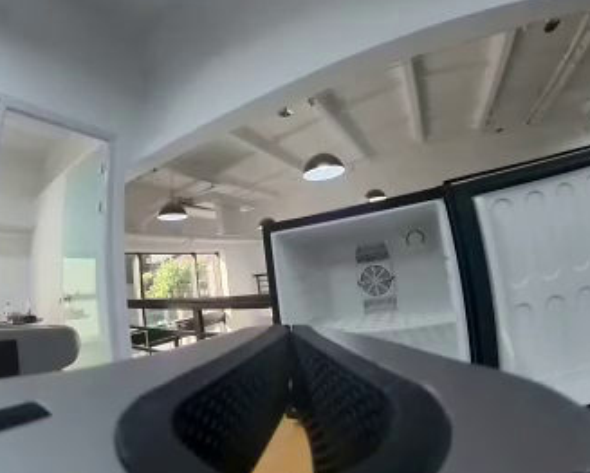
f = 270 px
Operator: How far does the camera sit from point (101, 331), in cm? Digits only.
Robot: 181
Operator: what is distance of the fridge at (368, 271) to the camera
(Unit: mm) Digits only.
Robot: 716
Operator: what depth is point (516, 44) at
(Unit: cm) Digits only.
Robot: 247
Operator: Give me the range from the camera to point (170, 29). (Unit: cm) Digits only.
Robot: 199
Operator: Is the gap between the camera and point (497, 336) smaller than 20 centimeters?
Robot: no
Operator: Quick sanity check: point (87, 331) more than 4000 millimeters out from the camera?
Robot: no
